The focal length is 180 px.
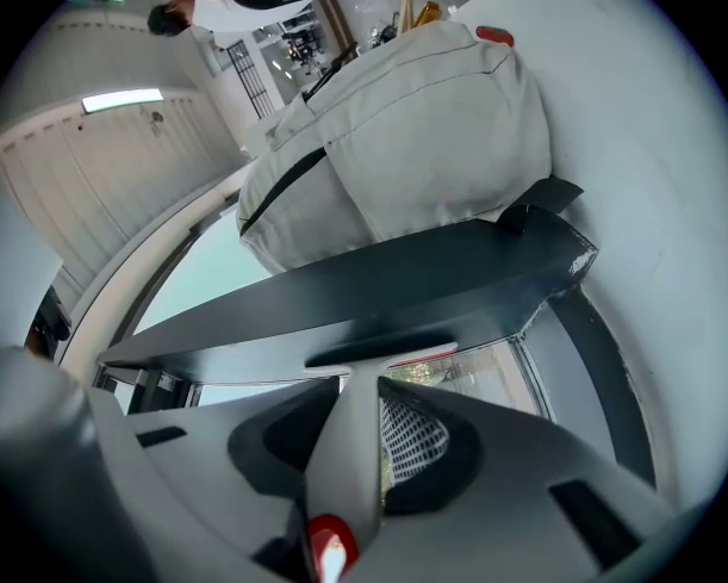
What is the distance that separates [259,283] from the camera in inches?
7.06

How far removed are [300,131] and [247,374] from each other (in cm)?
28.3

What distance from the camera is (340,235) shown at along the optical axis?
184mm

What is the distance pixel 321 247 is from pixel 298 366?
0.13 meters

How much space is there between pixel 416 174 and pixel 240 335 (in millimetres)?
204

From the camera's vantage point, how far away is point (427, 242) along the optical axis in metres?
0.15

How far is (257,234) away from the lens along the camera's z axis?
0.638 ft

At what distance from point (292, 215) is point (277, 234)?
33 millimetres

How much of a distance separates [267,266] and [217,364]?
14.6 cm

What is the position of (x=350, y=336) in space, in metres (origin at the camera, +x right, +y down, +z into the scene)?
(-0.010, 0.035, 0.136)

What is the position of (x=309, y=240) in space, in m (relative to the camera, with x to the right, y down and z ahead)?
(-0.059, -0.056, 0.187)

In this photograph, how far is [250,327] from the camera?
142 millimetres

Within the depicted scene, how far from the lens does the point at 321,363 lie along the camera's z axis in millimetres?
170

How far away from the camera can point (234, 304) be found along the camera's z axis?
6.70 inches

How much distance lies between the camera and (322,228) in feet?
0.59

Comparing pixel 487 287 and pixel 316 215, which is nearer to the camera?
pixel 487 287

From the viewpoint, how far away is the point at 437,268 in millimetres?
128

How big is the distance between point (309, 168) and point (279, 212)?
0.186 feet

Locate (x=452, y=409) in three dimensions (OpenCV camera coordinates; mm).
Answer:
(35, 47, 60)

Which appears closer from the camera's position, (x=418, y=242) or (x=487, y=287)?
(x=487, y=287)
